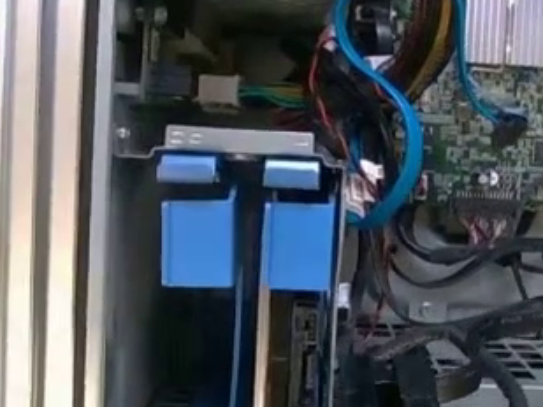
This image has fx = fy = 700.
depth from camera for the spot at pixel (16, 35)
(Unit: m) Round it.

The spot at pixel (16, 35) sits about 0.36 metres away.

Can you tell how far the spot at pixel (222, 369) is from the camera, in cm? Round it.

That's 33 centimetres.

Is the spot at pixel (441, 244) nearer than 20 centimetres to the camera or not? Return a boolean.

false

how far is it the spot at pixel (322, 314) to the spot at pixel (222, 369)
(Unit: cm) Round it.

It comes to 13 centimetres.

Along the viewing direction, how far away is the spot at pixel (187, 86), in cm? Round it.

About 22 centimetres from the camera.

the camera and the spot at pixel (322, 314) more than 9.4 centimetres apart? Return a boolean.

true

